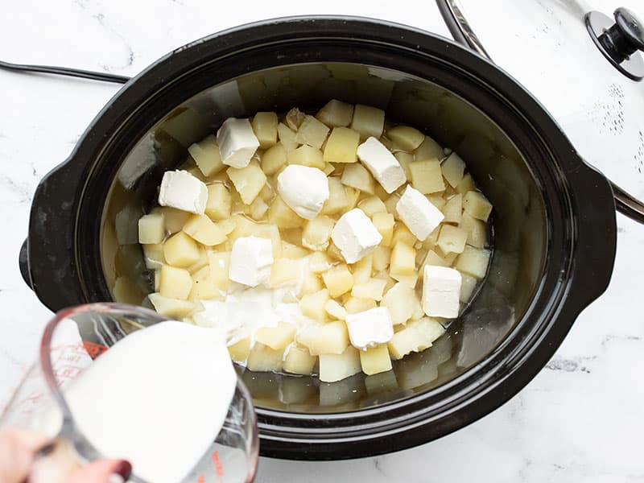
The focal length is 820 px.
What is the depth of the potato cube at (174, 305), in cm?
52.6
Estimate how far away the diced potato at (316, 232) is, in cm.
54.6
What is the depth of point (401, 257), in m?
0.539
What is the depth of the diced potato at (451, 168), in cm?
56.0
